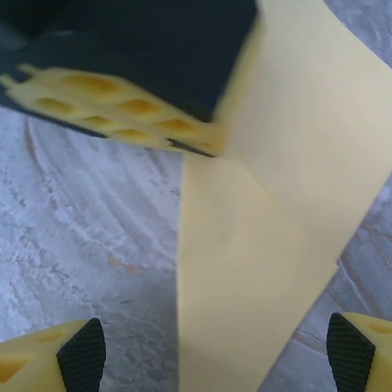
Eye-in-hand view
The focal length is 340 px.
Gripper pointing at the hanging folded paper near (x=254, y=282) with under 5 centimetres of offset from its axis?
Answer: Yes.
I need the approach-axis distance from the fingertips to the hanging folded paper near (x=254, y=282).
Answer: Approximately 4 centimetres.
